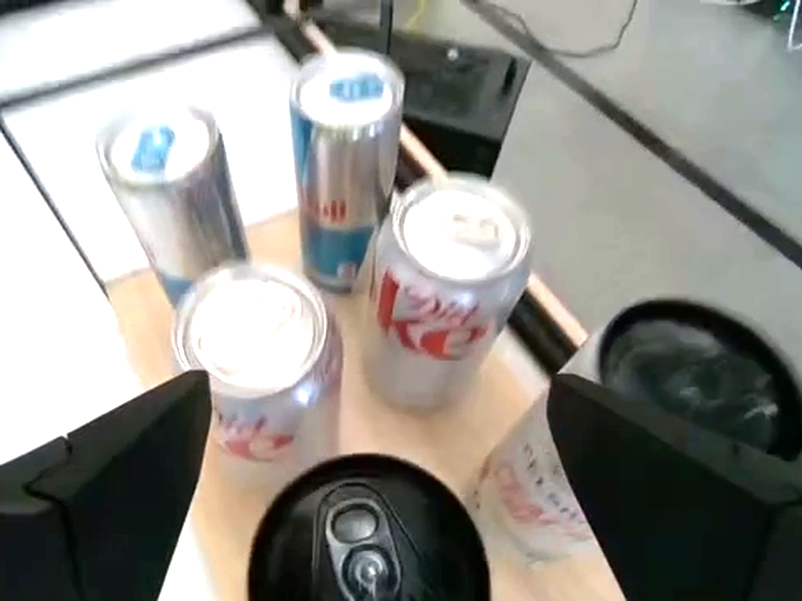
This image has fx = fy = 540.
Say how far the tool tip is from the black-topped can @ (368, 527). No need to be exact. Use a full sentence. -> The gap between the jaw tips and the black-topped can @ (368, 527) is about 34 mm.
